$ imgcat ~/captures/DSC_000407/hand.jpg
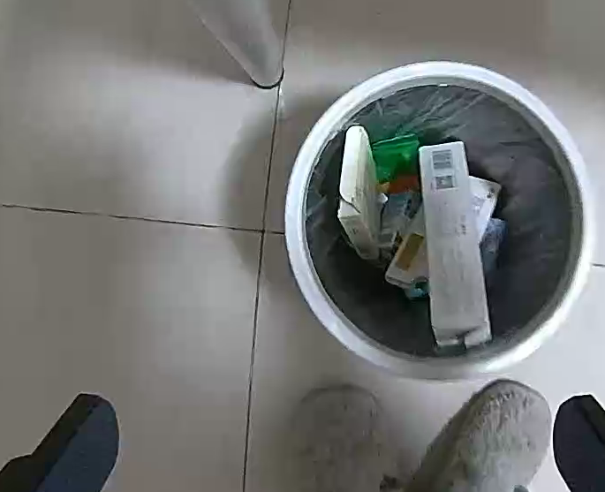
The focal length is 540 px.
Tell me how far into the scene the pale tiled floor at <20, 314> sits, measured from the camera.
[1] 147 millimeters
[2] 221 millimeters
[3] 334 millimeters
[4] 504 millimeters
4

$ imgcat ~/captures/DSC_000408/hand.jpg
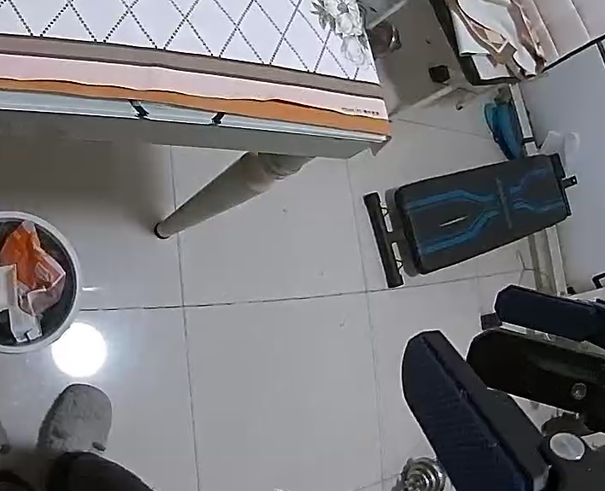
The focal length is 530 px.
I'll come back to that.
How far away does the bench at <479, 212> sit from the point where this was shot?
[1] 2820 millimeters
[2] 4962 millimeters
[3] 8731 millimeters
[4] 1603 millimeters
4

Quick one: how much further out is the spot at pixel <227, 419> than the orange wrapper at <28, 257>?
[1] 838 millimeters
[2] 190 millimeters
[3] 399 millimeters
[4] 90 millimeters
3

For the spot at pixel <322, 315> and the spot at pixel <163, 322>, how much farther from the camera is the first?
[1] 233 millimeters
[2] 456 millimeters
1

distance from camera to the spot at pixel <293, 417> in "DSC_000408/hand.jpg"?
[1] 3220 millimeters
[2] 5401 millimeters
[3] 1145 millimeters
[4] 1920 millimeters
3

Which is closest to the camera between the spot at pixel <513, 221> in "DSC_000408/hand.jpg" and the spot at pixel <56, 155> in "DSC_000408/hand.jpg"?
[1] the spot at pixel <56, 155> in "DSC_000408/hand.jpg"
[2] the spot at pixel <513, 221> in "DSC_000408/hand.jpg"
1

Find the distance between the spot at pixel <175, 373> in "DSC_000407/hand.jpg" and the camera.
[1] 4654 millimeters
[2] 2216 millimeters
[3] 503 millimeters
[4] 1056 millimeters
3

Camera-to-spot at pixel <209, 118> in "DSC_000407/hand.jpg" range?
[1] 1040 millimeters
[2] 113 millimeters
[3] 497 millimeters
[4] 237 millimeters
3

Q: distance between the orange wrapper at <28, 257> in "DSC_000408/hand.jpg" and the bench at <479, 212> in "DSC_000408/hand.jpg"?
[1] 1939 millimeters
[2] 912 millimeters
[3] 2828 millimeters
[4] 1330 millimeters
4

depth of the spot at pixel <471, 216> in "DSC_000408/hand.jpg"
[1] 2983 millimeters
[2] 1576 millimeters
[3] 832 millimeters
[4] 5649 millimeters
2

